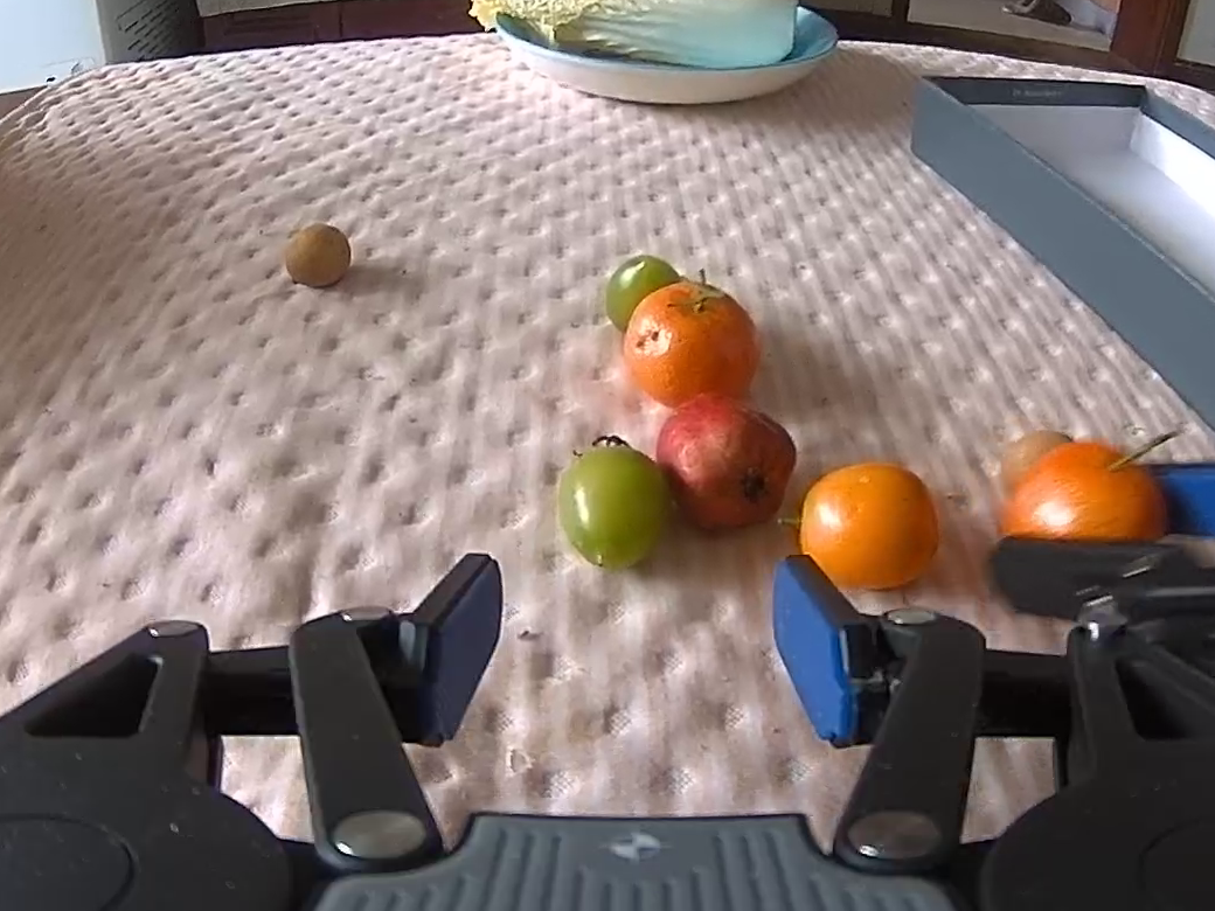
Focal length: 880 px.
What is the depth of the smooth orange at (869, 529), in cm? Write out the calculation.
True span ≈ 3.1 cm
Edges: (869, 461), (869, 591)
Apparent span = 591 − 461 = 130 px
Depth = focal length × true span / apparent span = 880 × 3.1 / 130 = 21.0 cm
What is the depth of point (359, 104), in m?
0.447
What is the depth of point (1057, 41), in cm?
250.1
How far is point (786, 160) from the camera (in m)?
0.410
